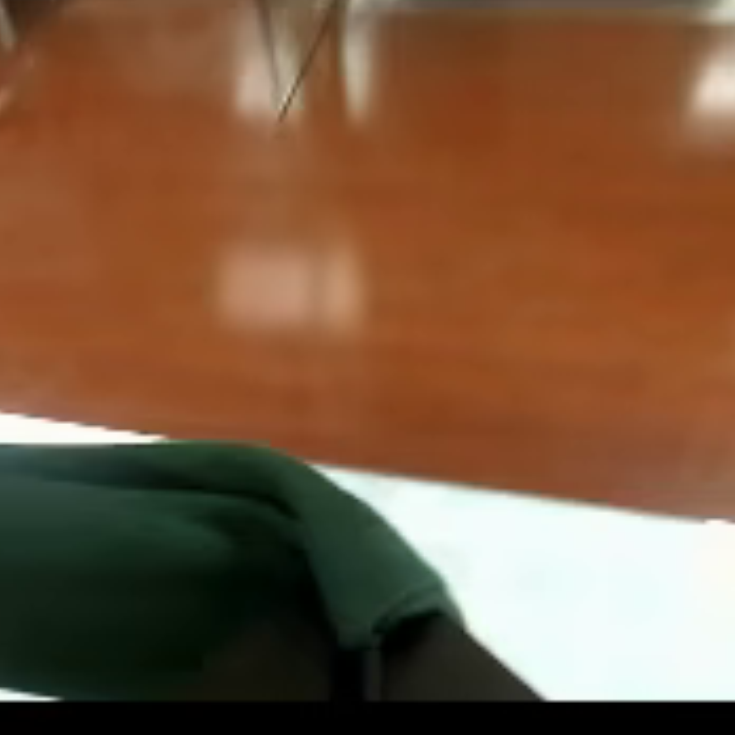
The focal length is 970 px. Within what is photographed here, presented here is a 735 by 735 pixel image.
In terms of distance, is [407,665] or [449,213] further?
[449,213]

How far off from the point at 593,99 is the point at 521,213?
0.730 ft

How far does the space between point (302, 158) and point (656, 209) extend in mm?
393

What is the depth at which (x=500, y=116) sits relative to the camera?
1126 mm

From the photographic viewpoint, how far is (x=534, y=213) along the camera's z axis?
1000 millimetres

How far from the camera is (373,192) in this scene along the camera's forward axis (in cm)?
105.1

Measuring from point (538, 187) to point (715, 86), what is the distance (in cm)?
27.0

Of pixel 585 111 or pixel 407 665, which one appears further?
pixel 585 111

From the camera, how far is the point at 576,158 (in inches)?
41.57

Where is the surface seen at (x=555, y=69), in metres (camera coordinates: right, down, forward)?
(0.225, -0.357, 1.179)

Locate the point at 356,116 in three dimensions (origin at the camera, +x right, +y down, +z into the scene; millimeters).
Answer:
(-13, -297, 1155)

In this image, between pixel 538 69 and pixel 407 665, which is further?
pixel 538 69

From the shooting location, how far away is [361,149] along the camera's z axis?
1107mm

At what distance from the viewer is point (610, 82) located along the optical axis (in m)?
1.149

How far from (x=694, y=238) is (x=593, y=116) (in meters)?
0.233

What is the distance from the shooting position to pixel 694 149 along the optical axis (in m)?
1.048

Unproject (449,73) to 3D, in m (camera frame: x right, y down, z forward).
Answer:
(0.100, -0.358, 1.196)

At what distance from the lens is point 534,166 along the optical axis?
41.48 inches

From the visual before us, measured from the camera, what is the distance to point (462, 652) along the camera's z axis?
14.6 cm

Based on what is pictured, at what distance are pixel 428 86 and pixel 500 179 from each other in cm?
20.6

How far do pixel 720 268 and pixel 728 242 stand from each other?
0.040 meters
